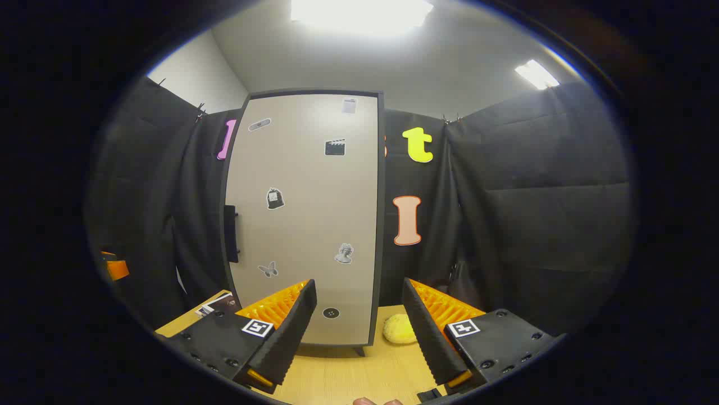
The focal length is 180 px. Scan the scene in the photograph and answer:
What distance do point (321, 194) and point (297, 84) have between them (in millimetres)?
2445

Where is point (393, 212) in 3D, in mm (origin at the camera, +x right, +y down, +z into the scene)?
(181, 40, 993)

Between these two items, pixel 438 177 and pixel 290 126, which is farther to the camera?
pixel 438 177

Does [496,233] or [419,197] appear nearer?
[496,233]

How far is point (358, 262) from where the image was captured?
379 millimetres

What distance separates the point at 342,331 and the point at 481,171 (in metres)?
0.83

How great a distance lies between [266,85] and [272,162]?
2601 mm

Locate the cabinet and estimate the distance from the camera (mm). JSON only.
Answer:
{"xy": [306, 219], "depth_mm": 369}

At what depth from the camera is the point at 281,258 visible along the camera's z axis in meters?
0.36

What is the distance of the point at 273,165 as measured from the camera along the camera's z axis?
0.36m

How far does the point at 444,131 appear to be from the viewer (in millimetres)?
832

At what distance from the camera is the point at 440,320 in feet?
0.26

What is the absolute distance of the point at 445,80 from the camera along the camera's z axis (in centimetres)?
142.8

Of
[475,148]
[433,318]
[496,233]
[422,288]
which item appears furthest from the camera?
[475,148]

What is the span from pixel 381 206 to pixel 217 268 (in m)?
1.09

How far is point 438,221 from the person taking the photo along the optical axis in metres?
0.84

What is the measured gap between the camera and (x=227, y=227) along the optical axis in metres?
0.33

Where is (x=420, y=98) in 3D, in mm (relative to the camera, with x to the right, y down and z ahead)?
(678, -1409, 1611)
